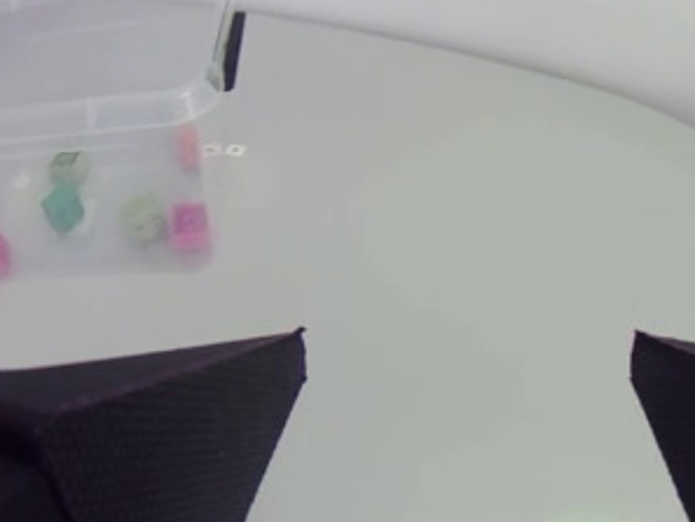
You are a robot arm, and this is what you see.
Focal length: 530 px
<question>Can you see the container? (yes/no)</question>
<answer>yes</answer>
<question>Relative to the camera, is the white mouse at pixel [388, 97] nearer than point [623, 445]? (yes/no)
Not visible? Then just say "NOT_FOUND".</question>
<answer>NOT_FOUND</answer>
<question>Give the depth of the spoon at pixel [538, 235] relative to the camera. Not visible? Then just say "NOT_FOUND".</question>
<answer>NOT_FOUND</answer>
